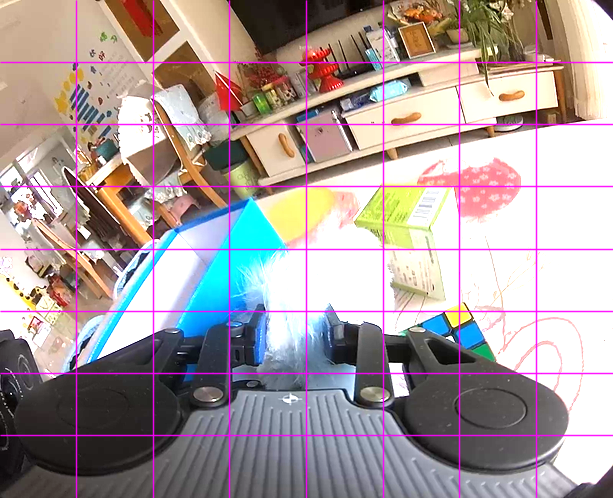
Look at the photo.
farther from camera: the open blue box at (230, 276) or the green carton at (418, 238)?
open blue box
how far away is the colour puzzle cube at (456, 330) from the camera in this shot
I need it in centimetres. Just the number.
15.0
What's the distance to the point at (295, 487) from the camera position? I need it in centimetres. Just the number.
3.4
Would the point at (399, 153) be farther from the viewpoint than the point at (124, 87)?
No.
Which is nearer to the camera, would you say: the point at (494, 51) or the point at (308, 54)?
point at (494, 51)
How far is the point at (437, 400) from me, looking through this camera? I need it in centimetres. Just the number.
5.0
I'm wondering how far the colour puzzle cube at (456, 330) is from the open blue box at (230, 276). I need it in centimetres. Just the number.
21.2
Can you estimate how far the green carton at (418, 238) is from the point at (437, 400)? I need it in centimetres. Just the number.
15.6
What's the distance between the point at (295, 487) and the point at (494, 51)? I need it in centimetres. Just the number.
140.0
